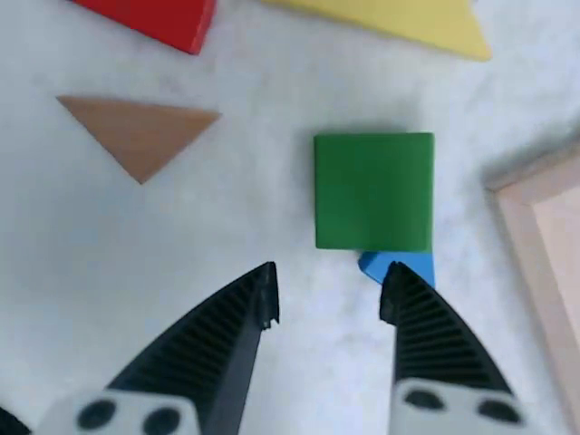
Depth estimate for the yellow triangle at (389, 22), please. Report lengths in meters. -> 0.114 meters
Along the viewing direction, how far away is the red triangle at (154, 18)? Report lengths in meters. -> 0.113 meters
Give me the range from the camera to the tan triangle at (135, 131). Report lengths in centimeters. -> 12.3 centimeters
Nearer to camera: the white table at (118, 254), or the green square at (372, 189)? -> The green square
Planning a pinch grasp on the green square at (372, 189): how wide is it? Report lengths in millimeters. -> 35 millimeters
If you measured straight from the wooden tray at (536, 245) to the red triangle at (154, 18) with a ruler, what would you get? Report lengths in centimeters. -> 14.5 centimeters
